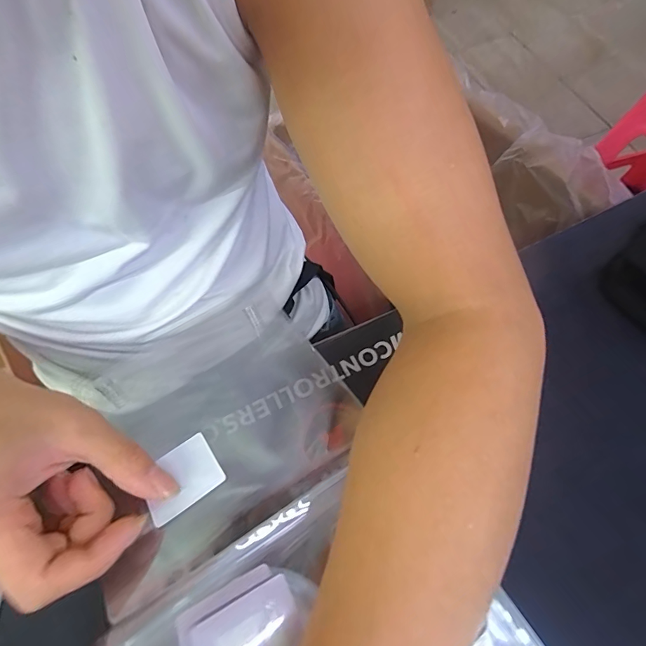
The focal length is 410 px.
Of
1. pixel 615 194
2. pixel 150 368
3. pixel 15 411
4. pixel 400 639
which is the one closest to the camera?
pixel 400 639

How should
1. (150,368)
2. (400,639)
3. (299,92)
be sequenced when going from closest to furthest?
(400,639) → (299,92) → (150,368)

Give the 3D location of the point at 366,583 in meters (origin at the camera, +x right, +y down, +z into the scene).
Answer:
(0.016, 0.092, 0.150)

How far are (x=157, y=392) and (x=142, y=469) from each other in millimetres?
161

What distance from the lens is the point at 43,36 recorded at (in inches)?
6.28

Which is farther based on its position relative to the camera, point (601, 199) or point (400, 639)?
point (601, 199)

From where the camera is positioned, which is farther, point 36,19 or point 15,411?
point 15,411

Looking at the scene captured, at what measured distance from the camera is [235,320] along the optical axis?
352 mm

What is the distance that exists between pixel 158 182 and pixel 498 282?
7.76 inches

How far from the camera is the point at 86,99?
18.3cm

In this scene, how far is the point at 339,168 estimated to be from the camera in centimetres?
18.9

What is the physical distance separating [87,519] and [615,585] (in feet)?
0.985

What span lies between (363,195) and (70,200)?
6.26 inches

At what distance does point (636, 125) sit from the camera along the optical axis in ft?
2.868

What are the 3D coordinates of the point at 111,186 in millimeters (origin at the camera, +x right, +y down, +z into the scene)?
(-114, -74, 223)

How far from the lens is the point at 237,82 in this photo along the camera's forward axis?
20.2cm

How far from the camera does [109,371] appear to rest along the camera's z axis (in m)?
0.351

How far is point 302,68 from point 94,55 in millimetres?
85

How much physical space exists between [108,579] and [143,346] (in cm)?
17.5

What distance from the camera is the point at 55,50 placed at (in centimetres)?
16.5

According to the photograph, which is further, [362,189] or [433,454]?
[362,189]

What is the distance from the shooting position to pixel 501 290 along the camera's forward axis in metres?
0.197

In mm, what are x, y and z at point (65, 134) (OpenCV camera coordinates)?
(-120, -89, 194)
